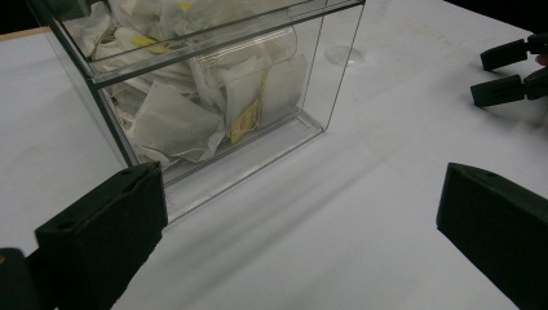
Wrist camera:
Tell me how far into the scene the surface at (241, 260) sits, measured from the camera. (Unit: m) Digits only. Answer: 0.172
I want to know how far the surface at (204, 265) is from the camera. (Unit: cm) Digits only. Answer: 16.8
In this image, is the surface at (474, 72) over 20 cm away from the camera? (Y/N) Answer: Y.
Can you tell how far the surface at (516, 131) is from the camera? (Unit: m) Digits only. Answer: 0.274
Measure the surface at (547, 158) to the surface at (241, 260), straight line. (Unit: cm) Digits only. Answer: 28.7
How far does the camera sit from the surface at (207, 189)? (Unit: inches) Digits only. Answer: 8.0
